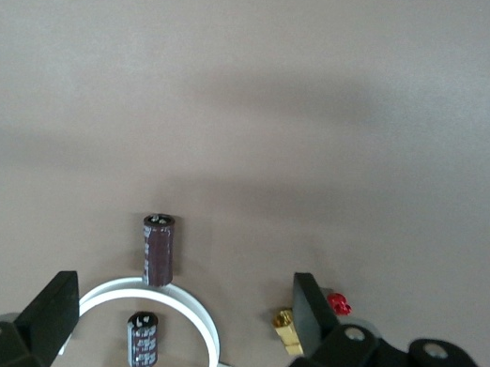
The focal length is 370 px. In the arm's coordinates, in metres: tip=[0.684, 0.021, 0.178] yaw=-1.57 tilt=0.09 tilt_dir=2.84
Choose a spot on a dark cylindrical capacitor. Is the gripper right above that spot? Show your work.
Dark cylindrical capacitor: pixel (144, 322)
Where the gripper would land: (202, 186)
Gap right in the picture ~ -0.062 m
Gap up in the picture ~ -0.136 m
Picture right, in the arm's axes = (cos(yaw), sin(yaw)) = (cos(-1.57), sin(-1.57)) = (0.001, -1.000)
Picture up, in the arm's axes = (-sin(yaw), cos(yaw)) = (1.000, 0.001)
Move = gap right * picture right + gap up * picture up = -0.062 * (0.001, -1.000) + (-0.136) * (1.000, 0.001) = (-0.136, 0.062) m
Goal = tip + move = (0.684, 0.021) + (-0.136, 0.062) = (0.548, 0.083) m
Length of the move = sqrt((-0.136)**2 + 0.062**2) = 0.149 m
Lined up (within 0.02 m)? 0.149 >= 0.02, so no
